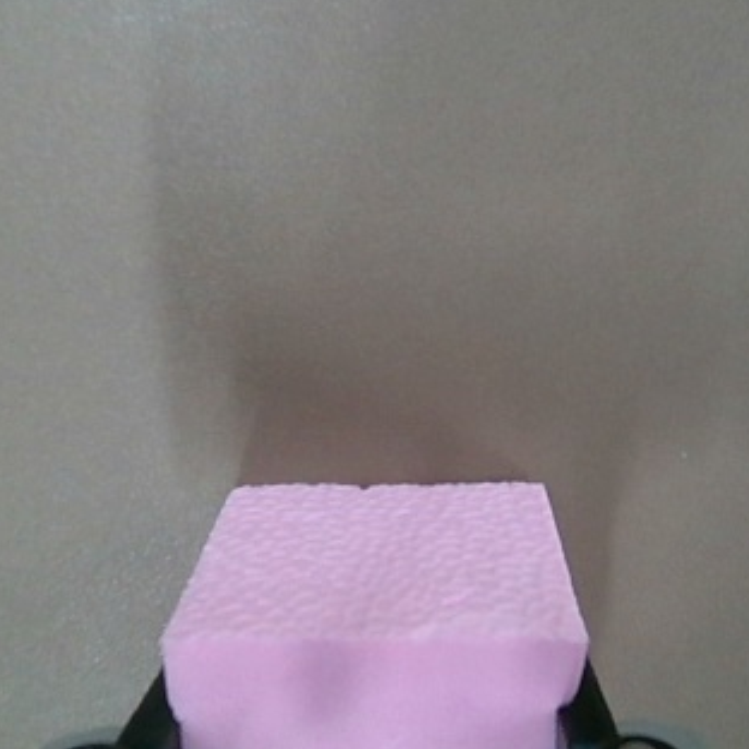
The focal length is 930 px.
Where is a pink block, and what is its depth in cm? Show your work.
Location: (375, 646)
Endpoints: (169, 694), (570, 694)
Size in pixels = 570 − 169 = 401 px
Physical size ≈ 5.5 cm
Depth = focal length × physical size ÷ size in pixels = 930 × 5.5 ÷ 401 = 12.8 cm
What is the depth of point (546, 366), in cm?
18.0
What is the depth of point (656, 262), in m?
0.177
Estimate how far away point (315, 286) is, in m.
0.175
